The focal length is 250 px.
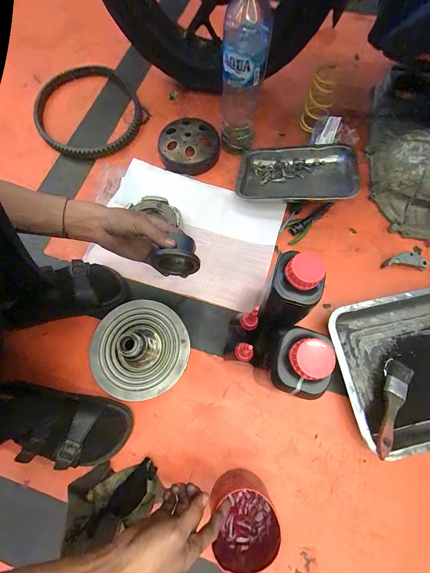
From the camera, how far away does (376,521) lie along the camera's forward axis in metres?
0.41

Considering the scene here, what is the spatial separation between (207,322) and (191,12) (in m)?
0.87

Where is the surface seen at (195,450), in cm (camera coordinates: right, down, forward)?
(-3.5, 29.2, 44.6)

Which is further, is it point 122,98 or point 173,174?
point 122,98

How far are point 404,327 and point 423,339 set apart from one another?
42mm

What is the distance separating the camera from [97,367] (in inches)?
18.37

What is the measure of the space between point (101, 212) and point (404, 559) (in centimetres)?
69.8

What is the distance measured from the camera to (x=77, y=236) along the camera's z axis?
364 mm

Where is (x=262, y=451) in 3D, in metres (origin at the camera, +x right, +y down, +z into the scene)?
(0.085, 0.294, 0.447)

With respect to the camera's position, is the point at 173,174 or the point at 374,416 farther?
the point at 173,174

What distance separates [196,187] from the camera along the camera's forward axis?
0.62 meters

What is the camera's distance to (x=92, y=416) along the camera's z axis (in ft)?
1.43

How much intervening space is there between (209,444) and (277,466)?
0.406 ft

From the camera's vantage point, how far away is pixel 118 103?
80.2 centimetres

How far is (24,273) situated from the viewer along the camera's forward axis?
1.539 ft

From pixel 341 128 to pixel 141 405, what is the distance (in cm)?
76.3

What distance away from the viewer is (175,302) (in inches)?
21.15

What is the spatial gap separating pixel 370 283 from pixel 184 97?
74.7 cm

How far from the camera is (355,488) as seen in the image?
1.393 feet

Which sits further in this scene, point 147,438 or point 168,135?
point 168,135

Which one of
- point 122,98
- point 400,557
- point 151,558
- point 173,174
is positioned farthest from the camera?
point 122,98

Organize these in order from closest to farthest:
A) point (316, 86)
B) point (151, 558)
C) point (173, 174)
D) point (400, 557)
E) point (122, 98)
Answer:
1. point (151, 558)
2. point (400, 557)
3. point (173, 174)
4. point (316, 86)
5. point (122, 98)

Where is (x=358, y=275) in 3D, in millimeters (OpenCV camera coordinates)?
(315, -25, 550)
